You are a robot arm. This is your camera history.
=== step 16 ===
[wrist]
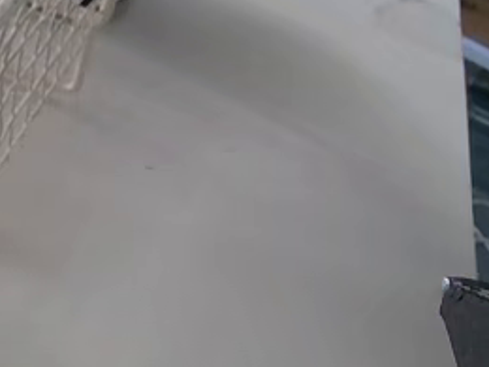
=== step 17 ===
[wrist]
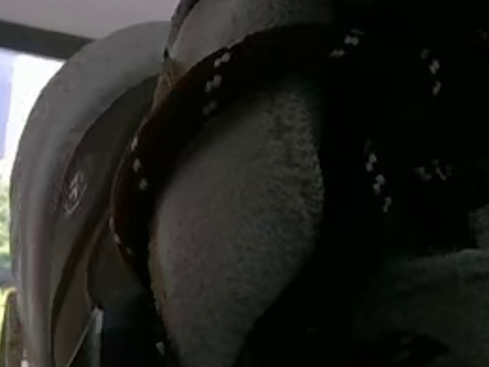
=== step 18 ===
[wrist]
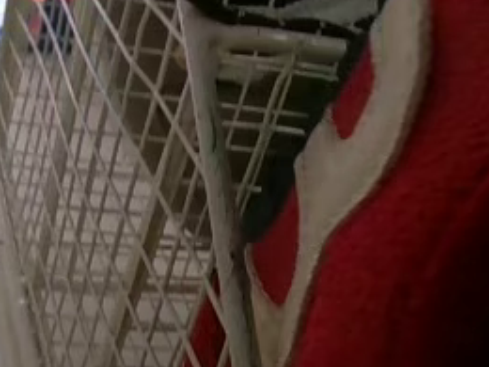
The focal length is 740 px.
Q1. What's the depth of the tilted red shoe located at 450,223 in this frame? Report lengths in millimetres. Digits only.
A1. 64

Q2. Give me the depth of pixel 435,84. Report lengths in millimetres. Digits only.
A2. 69

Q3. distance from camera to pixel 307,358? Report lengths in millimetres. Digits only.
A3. 74

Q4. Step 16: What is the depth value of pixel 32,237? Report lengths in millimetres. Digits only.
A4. 247

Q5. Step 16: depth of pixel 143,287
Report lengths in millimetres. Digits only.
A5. 252

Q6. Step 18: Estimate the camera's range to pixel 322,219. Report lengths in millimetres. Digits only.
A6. 78

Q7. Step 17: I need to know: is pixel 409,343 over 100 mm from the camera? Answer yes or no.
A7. No.

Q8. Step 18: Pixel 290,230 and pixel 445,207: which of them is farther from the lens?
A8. pixel 290,230

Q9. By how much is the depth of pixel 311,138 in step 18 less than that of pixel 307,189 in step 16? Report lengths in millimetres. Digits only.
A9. 239

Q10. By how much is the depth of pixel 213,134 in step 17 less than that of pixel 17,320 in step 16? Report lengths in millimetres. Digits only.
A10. 150

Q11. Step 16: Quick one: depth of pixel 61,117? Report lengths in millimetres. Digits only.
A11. 294

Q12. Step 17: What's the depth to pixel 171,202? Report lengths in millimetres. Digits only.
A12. 73

